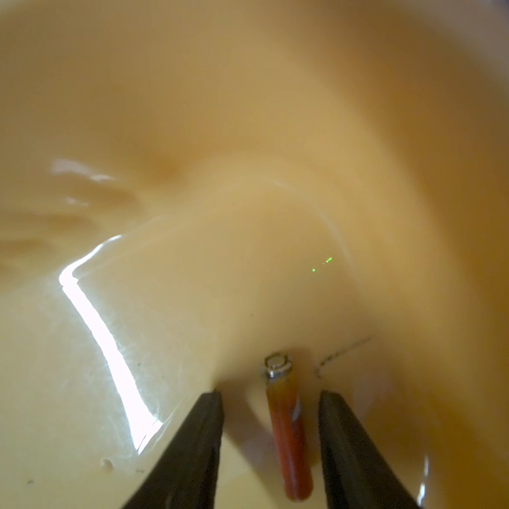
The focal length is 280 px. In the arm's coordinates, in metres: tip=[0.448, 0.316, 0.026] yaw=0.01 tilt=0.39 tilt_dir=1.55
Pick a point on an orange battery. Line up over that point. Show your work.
Orange battery: pixel (286, 432)
Spot straight below the gripper: (271, 411)
Offset right in the picture ~ 0.005 m
Offset up in the picture ~ -0.004 m
Picture right, in the arm's axes = (cos(yaw), sin(yaw)) = (cos(0.01), sin(0.01)) = (1.000, 0.010)
Picture up, in the arm's axes = (-sin(yaw), cos(yaw)) = (-0.010, 1.000)
Move = offset right * picture right + offset up * picture up = 0.005 * (1.000, 0.010) + (-0.004) * (-0.010, 1.000) = (0.005, -0.004) m
New position = tip + move = (0.448, 0.316) + (0.005, -0.004) = (0.453, 0.312) m
Length of the move = sqrt(0.005**2 + (-0.004)**2) = 0.006 m
Lined up before the move (within 0.02 m)? 0.006 < 0.02, so yes
